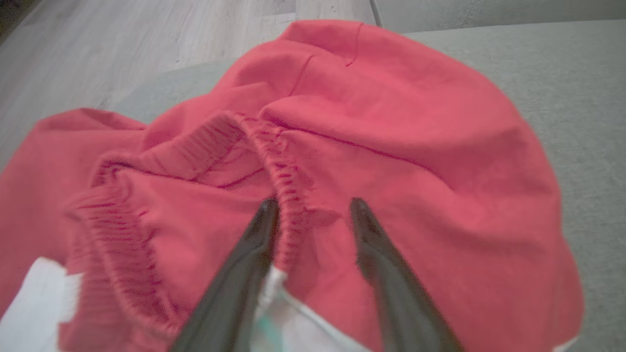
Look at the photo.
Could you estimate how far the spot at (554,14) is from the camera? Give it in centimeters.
~31.9 cm

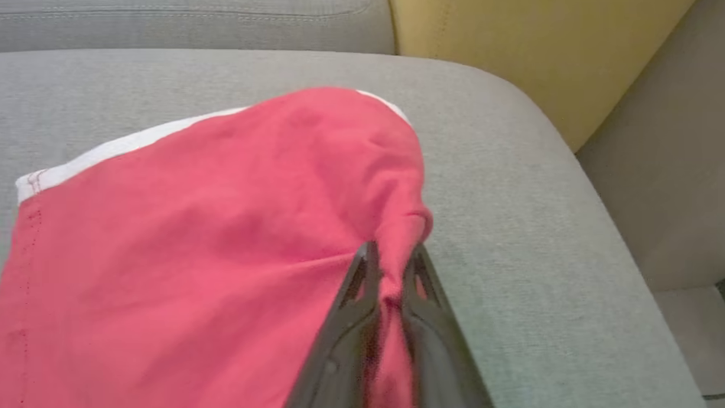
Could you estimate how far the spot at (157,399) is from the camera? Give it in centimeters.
~12.4 cm

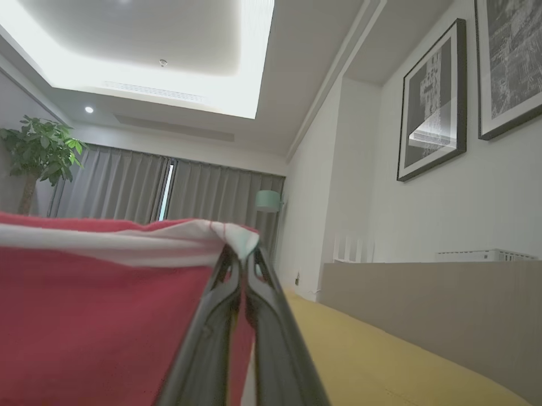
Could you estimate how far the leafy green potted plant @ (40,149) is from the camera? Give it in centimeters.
~258.0 cm

